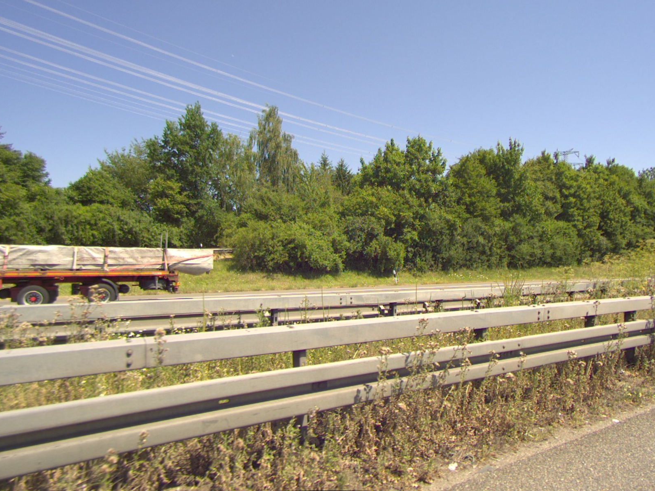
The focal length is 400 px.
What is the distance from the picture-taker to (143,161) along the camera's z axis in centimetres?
4551

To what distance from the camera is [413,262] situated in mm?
34920

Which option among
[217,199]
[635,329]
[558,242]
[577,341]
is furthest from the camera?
[217,199]

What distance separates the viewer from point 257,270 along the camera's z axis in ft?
90.7

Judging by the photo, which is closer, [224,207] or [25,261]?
[25,261]

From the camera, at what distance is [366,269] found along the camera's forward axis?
3215 centimetres

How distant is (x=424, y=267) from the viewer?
34508 mm

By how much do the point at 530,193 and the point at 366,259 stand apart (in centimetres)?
2099

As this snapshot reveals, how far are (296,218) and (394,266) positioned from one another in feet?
28.1

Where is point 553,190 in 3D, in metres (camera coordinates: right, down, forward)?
(26.51, -6.17, 47.07)

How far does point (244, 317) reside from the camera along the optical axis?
5462 millimetres

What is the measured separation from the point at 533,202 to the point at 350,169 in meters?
29.7

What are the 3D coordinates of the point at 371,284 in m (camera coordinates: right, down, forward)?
(2.60, 2.28, 24.04)

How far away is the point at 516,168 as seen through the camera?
43.6m

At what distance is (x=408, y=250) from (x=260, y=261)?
1301cm

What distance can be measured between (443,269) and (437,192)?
25.1 ft

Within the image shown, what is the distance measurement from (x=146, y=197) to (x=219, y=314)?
48.9m

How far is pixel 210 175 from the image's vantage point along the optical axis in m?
51.2

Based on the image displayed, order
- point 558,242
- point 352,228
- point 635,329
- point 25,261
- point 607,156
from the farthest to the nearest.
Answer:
point 607,156, point 558,242, point 352,228, point 25,261, point 635,329

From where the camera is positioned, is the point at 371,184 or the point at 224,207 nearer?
the point at 371,184

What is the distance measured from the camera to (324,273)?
1168 inches

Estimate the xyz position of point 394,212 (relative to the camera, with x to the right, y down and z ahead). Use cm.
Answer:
(584, -280, 3519)
